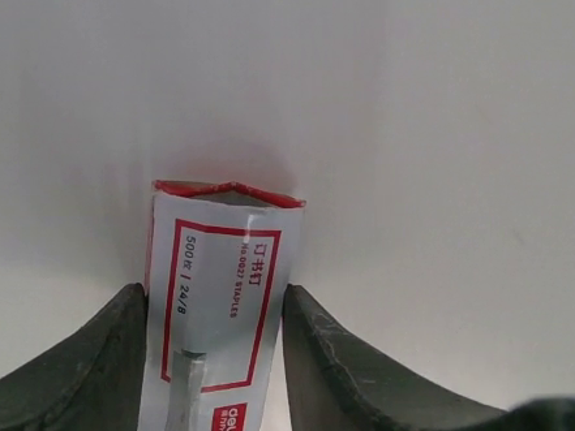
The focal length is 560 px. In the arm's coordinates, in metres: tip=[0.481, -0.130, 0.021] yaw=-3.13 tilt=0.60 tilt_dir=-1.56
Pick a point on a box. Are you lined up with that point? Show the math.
Box: pixel (223, 236)
Going straight down, the gripper lands at: (214, 296)
Gap right in the picture ≈ 0.002 m
Gap up in the picture ≈ 0.022 m
Picture right, in the arm's axes = (cos(yaw), sin(yaw)) = (cos(-3.13), sin(-3.13)) = (-1.000, -0.012)
Picture up, in the arm's axes = (-sin(yaw), cos(yaw)) = (0.012, -1.000)
Move = gap right × picture right + gap up × picture up = 0.002 × (-1.000, -0.012) + 0.022 × (0.012, -1.000) = (-0.002, -0.022) m
New position = tip + move = (0.481, -0.130) + (-0.002, -0.022) = (0.479, -0.152) m
Length of the move = √((-0.002)² + (-0.022)²) = 0.022 m
Lined up (within 0.02 m)? 0.022 ≥ 0.02, so no
